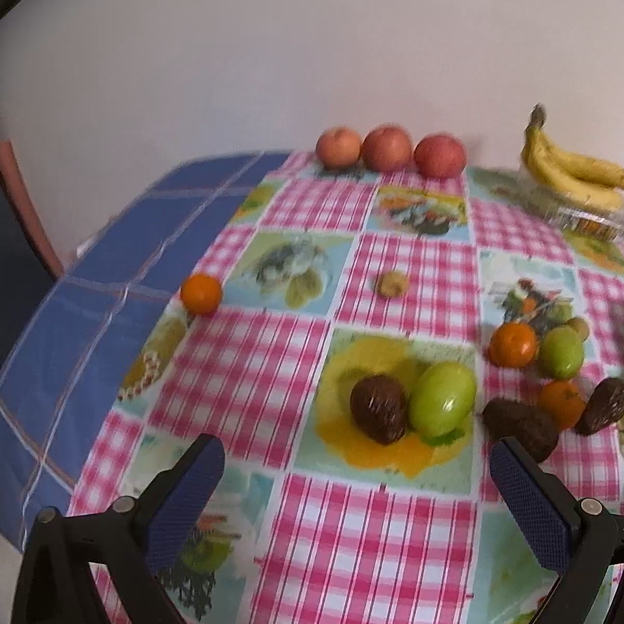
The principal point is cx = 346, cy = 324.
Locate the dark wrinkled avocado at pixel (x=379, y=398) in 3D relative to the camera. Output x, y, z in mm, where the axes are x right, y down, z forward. 15, 34, 187
